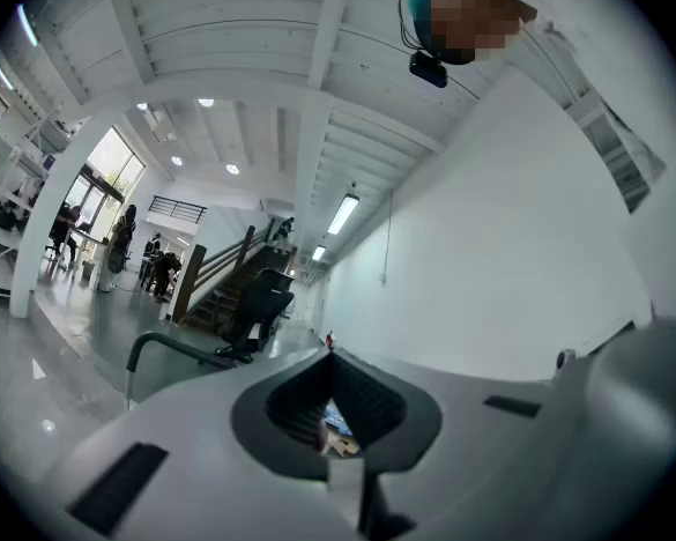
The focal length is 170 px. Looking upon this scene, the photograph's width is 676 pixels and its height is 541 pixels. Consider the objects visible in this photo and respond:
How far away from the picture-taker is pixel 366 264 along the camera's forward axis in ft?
8.339

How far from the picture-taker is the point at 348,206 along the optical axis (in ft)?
7.062

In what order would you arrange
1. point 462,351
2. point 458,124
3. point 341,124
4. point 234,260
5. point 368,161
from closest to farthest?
point 462,351
point 458,124
point 341,124
point 368,161
point 234,260

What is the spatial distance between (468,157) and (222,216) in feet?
11.785

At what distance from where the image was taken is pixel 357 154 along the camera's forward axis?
1708 mm

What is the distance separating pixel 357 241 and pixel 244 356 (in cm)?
259.7

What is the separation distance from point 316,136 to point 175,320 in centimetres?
302.8

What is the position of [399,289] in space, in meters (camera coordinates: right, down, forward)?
(0.569, 0.180, 1.578)

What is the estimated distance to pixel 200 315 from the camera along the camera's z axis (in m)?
2.375

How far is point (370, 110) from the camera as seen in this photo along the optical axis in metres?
1.116

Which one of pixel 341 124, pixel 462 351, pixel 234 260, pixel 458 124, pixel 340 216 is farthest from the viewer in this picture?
pixel 234 260

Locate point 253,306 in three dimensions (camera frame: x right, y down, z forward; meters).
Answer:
(-0.687, 0.303, 1.331)

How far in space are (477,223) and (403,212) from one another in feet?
3.304

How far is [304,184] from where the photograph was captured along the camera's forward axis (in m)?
2.141

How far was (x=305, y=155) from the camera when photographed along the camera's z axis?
1.651 m

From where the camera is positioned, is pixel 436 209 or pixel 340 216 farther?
pixel 340 216

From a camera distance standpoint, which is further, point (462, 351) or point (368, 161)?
point (368, 161)

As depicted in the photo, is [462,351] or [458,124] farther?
[458,124]

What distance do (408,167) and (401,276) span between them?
125.2 centimetres

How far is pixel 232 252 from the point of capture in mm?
3442

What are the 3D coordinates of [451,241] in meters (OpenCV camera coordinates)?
(0.774, -0.196, 1.069)

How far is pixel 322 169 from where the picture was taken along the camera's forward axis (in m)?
2.023

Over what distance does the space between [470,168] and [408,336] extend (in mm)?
1324
